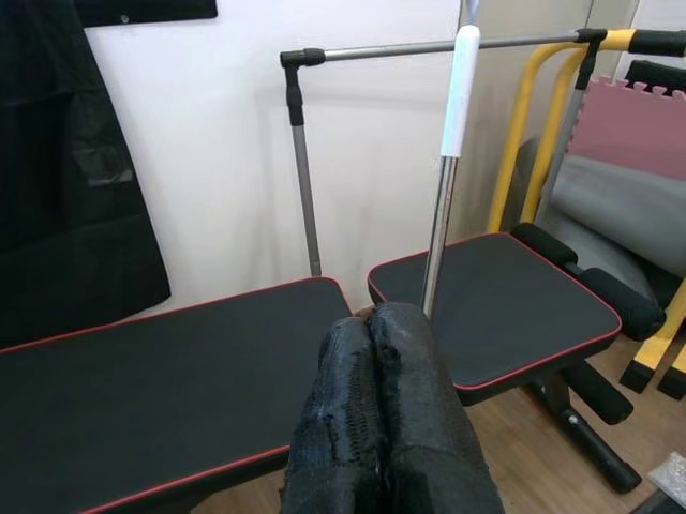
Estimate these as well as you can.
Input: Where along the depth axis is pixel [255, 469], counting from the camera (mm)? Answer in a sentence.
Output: The depth of pixel [255, 469] is 450mm.
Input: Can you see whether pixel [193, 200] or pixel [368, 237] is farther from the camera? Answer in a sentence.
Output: In terms of distance to the camera, between pixel [193, 200] and pixel [368, 237] the larger belongs to pixel [368, 237].
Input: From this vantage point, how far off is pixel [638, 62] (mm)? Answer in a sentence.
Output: The camera sees pixel [638, 62] at a depth of 1220mm.
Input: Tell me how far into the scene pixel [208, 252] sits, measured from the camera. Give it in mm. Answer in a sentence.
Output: The depth of pixel [208, 252] is 861mm.
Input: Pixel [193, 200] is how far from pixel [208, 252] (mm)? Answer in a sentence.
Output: The distance of pixel [208, 252] from pixel [193, 200] is about 115mm.
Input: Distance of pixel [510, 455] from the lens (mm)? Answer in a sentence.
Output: From the lens, pixel [510, 455] is about 903mm away.
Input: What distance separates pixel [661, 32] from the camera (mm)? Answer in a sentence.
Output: From the lens, pixel [661, 32] is about 844mm away.
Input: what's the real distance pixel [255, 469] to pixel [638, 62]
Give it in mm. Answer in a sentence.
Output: The real-world distance between pixel [255, 469] and pixel [638, 62] is approximately 1427mm.
